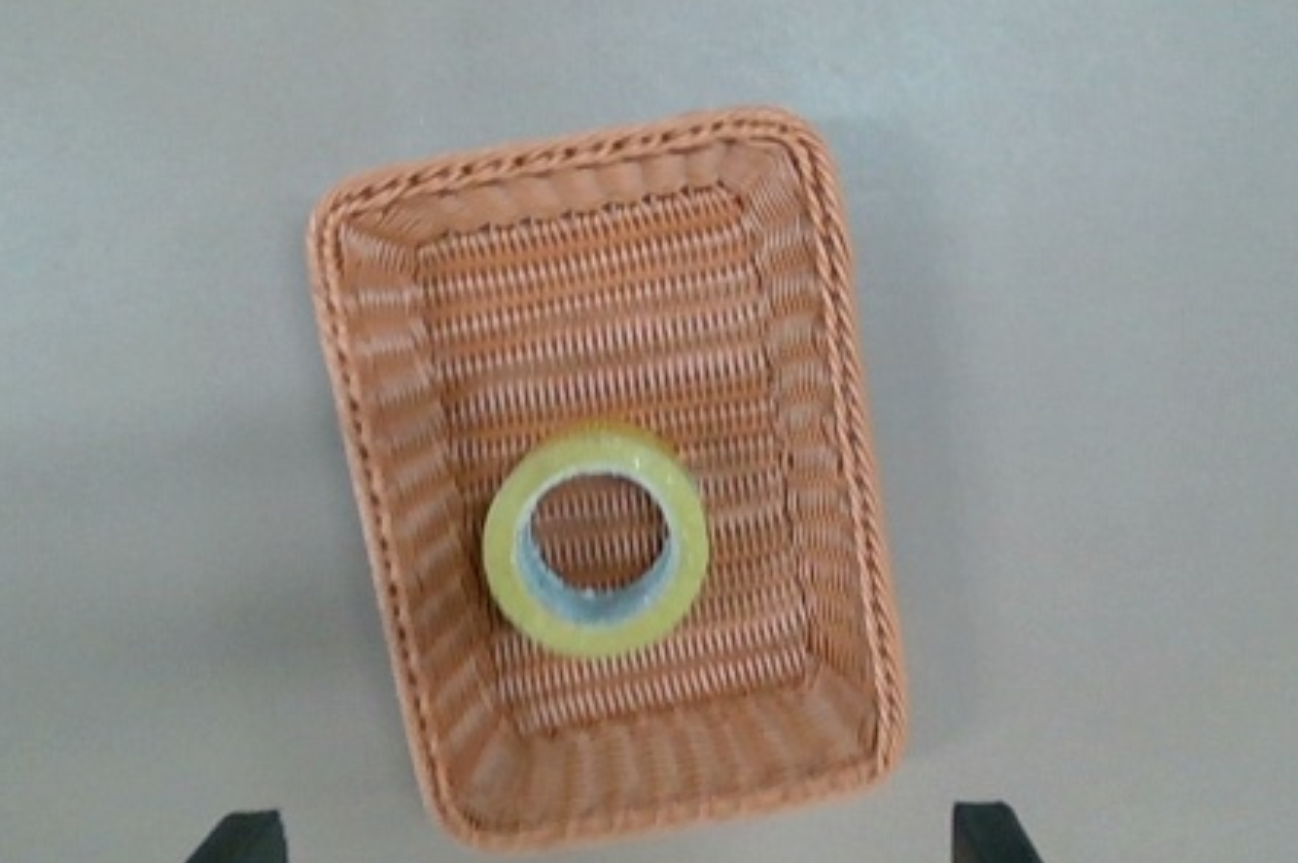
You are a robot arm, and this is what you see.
**From the gripper camera's point of view, where exactly is the tape? Please answer with x, y, z in inches using the axes x forward, y left, z up.**
(22.6, 2.3, -4.1)

